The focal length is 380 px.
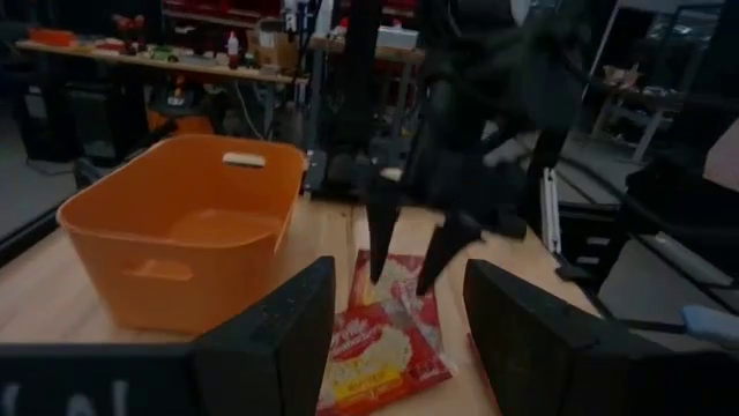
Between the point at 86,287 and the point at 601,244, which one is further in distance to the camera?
the point at 601,244

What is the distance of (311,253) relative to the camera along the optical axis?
51.4 cm

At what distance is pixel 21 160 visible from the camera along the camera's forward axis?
2.399 m

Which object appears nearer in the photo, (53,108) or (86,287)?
(86,287)

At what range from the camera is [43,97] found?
230.2cm

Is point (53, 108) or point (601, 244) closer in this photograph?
point (601, 244)

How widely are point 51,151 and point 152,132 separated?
2.242 feet

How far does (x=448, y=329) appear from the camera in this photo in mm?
423

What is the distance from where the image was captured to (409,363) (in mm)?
356

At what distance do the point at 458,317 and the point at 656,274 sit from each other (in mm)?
2485

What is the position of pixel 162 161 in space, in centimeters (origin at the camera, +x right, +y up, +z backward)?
(-25.2, 6.0, -44.6)

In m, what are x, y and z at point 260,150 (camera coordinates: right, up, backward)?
(-0.154, 0.083, -0.515)

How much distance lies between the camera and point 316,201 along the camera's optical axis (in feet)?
2.153

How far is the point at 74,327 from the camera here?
1.143ft

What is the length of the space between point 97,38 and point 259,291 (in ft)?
10.190

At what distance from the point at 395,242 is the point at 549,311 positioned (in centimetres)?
50.5

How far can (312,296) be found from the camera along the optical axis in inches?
3.07
